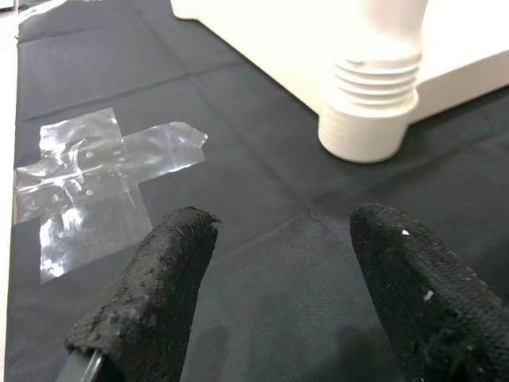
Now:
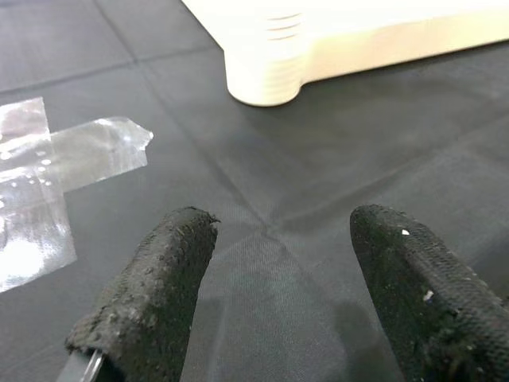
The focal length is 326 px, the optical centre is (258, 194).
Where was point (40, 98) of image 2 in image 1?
[111, 108]
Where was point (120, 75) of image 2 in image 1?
[175, 86]
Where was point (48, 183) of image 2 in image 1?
[125, 176]
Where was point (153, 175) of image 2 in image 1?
[210, 169]
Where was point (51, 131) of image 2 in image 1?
[123, 135]
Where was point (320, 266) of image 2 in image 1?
hidden
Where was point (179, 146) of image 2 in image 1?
[230, 144]
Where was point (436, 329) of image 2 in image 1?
on the gripper
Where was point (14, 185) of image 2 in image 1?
[99, 177]
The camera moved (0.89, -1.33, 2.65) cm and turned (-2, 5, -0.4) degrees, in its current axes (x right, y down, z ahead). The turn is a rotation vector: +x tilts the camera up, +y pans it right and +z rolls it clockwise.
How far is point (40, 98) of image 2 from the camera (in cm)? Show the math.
Match in image 1: (111, 108)
Lens distortion: small
With the camera's turn undone = (111, 108) rotated by (2, -5, 0.4) degrees = (74, 90)
Shift in x = 74 - 40 = 34 px
Pixels from centre = 74 - 258 = -184 px
Depth = (focal length × move right - pixels from centre × move ahead) / shift = (326 × 0.89 - (-184) × 2.65) / 34 = (290.14 - (-487.6)) / 34 = 777.74 / 34 = 22.9 cm
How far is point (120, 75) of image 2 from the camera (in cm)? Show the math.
Match in image 1: (175, 86)
Lens distortion: small
With the camera's turn undone = (175, 86) rotated by (2, -5, 0.4) degrees = (144, 69)
Shift in x = 144 - 120 = 24 px
Pixels from centre = 144 - 258 = -114 px
Depth = (focal length × move right - pixels from centre × move ahead) / shift = (326 × 0.89 - (-114) × 2.65) / 24 = (290.14 - (-302.1)) / 24 = 592.24 / 24 = 24.7 cm
